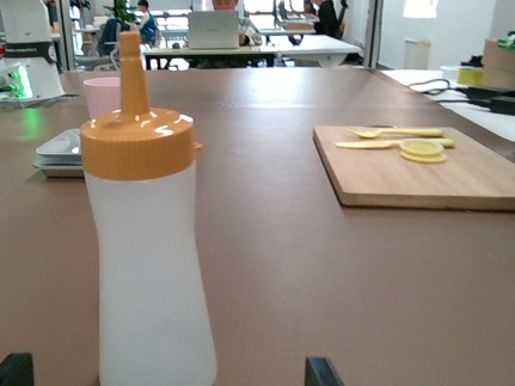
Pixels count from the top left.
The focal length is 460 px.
Q: How far is the bottle at pixel (138, 147) from my fingertips in cm?
A: ~9 centimeters
